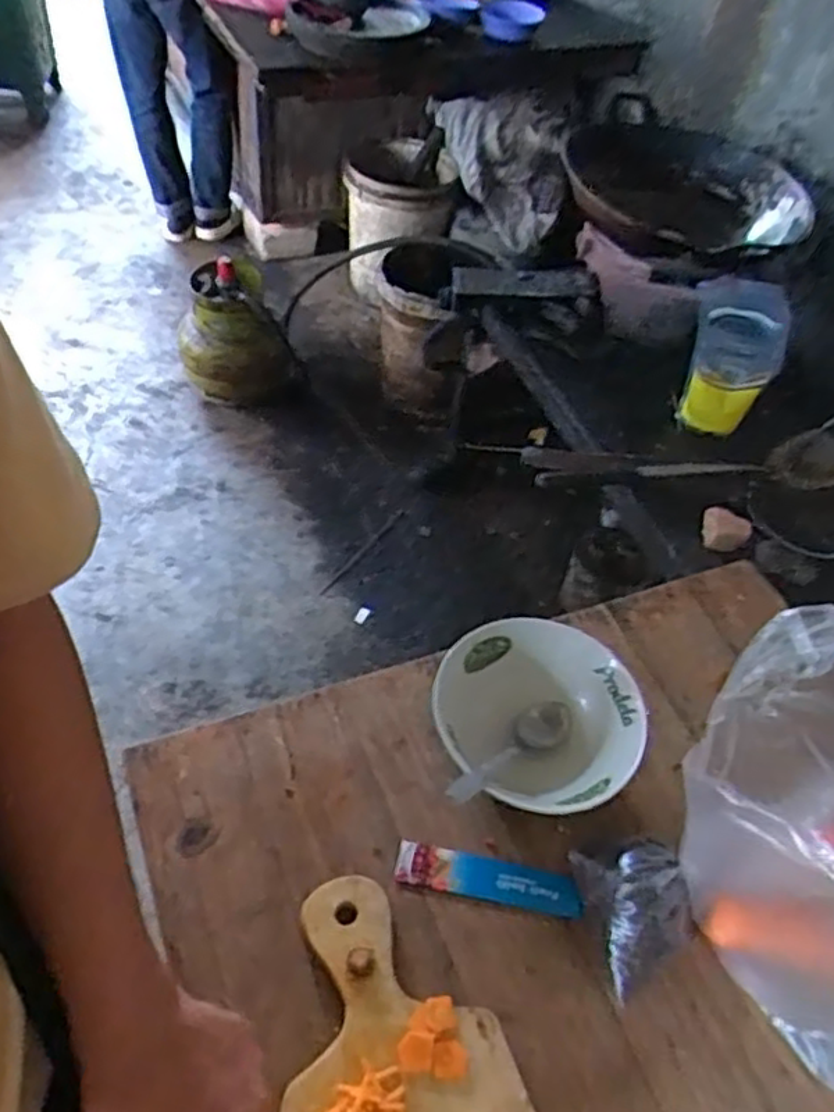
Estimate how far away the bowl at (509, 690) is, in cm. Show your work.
Edges: (431, 713), (647, 713)
Physical span ≈ 16.8 cm
Span in pixels = 647 - 431 = 216 px
Focal length ≈ 850 px
Distance from the camera = focal length × physical span / span in pixels = 850 × 16.8 / 216 = 66.1 cm
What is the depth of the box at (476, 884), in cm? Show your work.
Edges: (395, 860), (580, 900)
Physical span ≈ 13.5 cm
Span in pixels = √((580 - 395)² + (900 - 860)²) = 189 px
Distance from the camera = focal length × physical span / span in pixels = 850 × 13.5 / 189 = 60.7 cm
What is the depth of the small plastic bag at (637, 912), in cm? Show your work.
Edges: (574, 851), (624, 1003)
Physical span ≈ 10.9 cm
Span in pixels = √((624 - 574)² + (1003 - 851)²) = 160 px
Distance from the camera = focal length × physical span / span in pixels = 850 × 10.9 / 160 = 57.9 cm
